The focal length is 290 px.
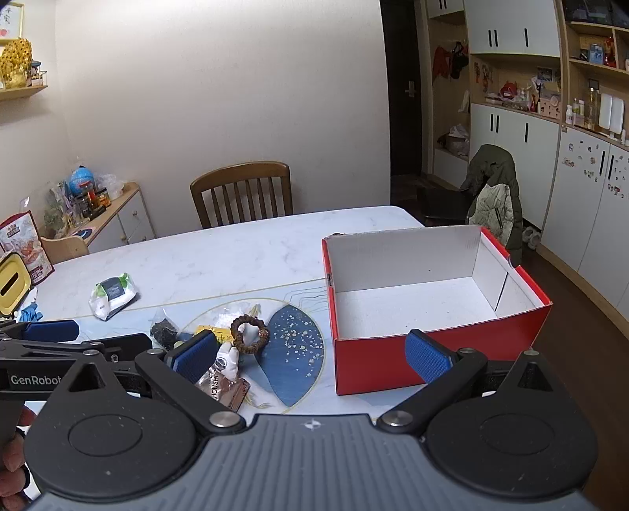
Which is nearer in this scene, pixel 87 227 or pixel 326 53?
pixel 87 227

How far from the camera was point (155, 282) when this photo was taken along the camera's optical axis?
0.587 meters

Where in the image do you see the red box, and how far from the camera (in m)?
[374,362], 0.298 m

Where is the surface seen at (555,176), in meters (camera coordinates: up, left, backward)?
(0.576, -1.632, -1.400)

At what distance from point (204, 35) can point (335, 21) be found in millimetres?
604

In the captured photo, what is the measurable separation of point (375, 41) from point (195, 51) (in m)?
0.838

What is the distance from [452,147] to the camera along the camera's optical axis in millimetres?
2544

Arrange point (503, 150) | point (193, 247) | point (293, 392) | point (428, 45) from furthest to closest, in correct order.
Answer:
point (428, 45)
point (503, 150)
point (193, 247)
point (293, 392)

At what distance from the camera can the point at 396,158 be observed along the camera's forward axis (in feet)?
9.852

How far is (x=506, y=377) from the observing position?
0.213ft

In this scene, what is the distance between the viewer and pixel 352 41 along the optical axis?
42.80 inches

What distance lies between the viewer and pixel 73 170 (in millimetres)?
1041

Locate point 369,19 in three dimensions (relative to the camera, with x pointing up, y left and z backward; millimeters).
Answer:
(1162, -278, -1031)

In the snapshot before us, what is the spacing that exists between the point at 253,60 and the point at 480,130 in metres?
1.985

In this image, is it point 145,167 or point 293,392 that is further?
point 145,167

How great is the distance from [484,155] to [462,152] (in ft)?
3.941

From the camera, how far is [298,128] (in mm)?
1283

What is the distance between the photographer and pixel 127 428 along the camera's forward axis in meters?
0.045
